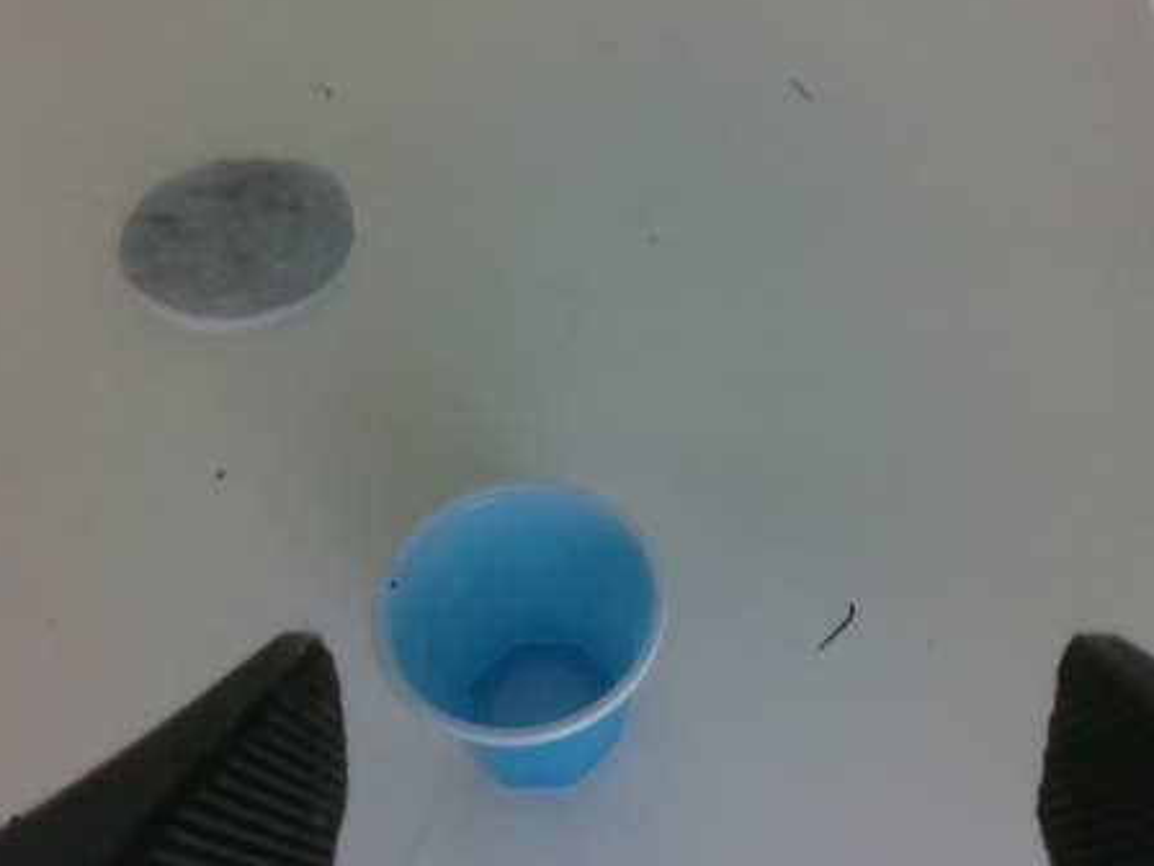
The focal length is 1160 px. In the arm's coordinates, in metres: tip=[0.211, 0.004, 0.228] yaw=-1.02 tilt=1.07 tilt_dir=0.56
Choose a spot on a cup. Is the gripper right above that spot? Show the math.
Cup: pixel (521, 627)
Spot straight below the gripper: below the picture
Offset right in the picture: about -0.043 m
Offset up in the picture: about 0.124 m
Picture right, in the arm's axes = (cos(yaw), sin(yaw)) = (cos(-1.02), sin(-1.02)) = (0.523, -0.852)
Picture up, in the arm's axes = (-sin(yaw), cos(yaw)) = (0.852, 0.523)
Move = offset right * picture right + offset up * picture up = -0.043 * (0.523, -0.852) + 0.124 * (0.852, 0.523) = (0.083, 0.101) m
Goal = tip + move = (0.211, 0.004) + (0.083, 0.101) = (0.294, 0.105) m
Length of the move = sqrt(0.083^2 + 0.101^2) = 0.131 m
Lined up (within 0.02 m)? 0.131 >= 0.02, so no
